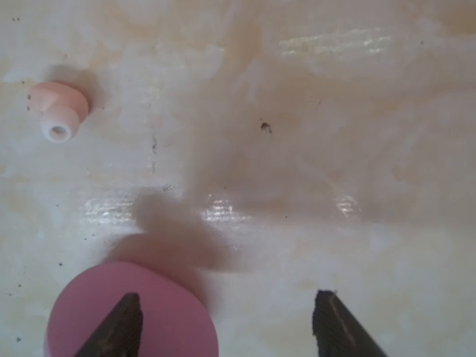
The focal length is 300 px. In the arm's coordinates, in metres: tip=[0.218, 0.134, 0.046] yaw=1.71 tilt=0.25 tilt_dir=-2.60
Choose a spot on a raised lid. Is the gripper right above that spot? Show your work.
Raised lid: at (164, 328)
Going straight down, the gripper lands at: (235, 242)
Error right in the image ≈ -0.024 m
Error up in the image ≈ -0.020 m
Image right, in the arm's axes = (cos(yaw), sin(yaw)) = (cos(1.71), sin(1.71)) = (-0.139, 0.990)
Image up, in the arm's axes = (-sin(yaw), cos(yaw)) = (-0.990, -0.139)
Move = error right · image right + error up · image up = -0.024 · (-0.139, 0.990) + (-0.020) · (-0.990, -0.139) = (0.023, -0.021) m
Target = tip + move = (0.218, 0.134) + (0.023, -0.021) = (0.241, 0.113) m
Length of the move = √(0.023² + (-0.021)²) = 0.031 m
Lined up (within 0.02 m)? 0.031 ≥ 0.02, so no
